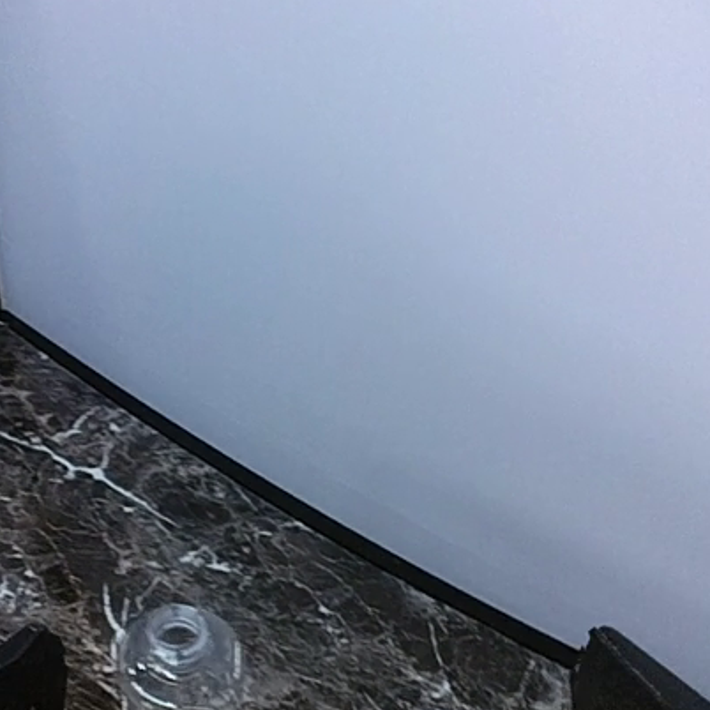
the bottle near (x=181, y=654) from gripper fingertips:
20 cm
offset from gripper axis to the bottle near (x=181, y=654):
7 cm left / 15 cm down
